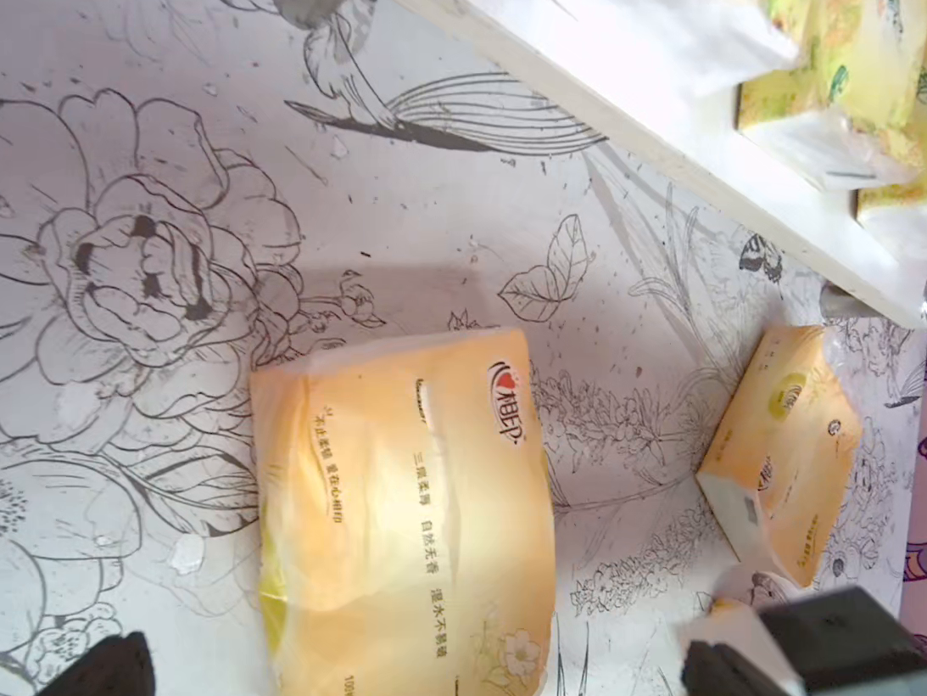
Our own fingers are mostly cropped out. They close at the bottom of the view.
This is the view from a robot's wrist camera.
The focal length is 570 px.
Forward distance along the gripper's pointing direction, fingertips to the orange tissue pack at column 398, row 538? A rough figure will do.
Looks like 0.07 m.
Is the gripper's aim off the orange tissue pack at column 398, row 538 by no more than 0.02 m?
no
